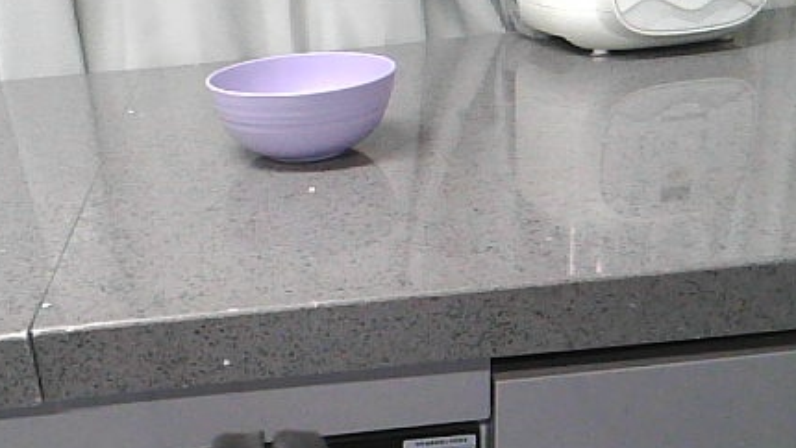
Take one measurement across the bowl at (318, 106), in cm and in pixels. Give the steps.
Real span ≈ 11.3 cm
Edges: (219, 114), (387, 101)
Apparent span = √((387 − 219)² + (114 − 101)²) = 169 px
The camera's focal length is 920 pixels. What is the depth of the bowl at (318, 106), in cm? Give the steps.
Distance from the camera = focal length × real span ÷ apparent span = 920 × 11.3 ÷ 169 = 61.5 cm
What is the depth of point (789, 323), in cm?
45.4
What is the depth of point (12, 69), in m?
1.019
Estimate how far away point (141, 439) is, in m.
0.482
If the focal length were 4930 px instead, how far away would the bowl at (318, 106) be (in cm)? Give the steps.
Distance from the camera = focal length × real span ÷ apparent span = 4930 × 11.3 ÷ 169 = 329.6 cm
